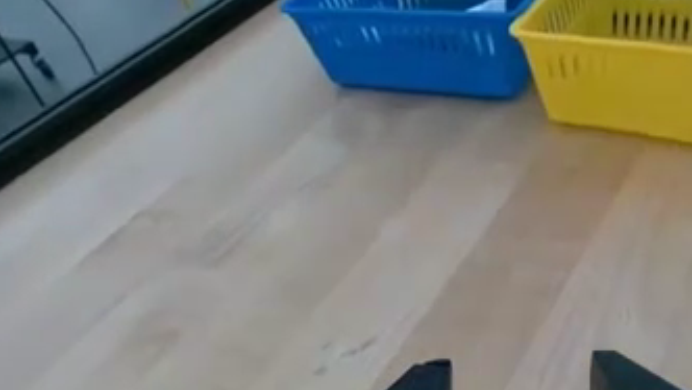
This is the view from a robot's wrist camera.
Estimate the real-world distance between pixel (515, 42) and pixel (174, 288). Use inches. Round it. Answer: They're about 8 inches apart.
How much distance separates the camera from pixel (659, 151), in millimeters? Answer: 316 millimeters or so.
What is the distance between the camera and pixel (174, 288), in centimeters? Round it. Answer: Roughly 33 centimeters from the viewpoint.
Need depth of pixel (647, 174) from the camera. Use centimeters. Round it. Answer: Somewhere near 30 centimeters.
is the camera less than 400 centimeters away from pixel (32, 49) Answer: Yes
